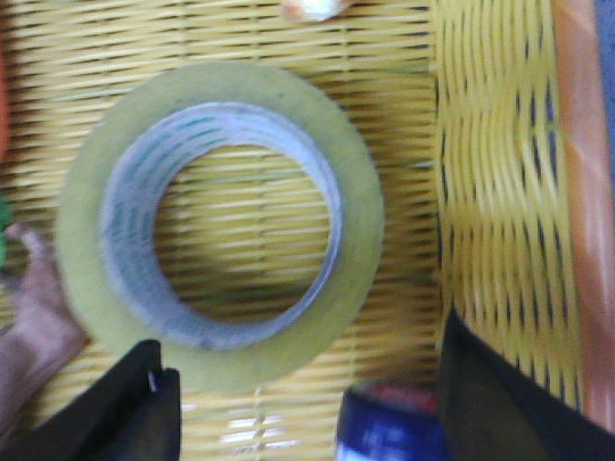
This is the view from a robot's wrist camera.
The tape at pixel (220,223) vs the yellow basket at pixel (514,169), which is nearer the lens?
the yellow basket

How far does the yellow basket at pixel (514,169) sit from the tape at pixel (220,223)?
11.9 cm

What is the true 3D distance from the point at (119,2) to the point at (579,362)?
22.8 cm

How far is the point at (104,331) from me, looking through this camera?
18.6 cm

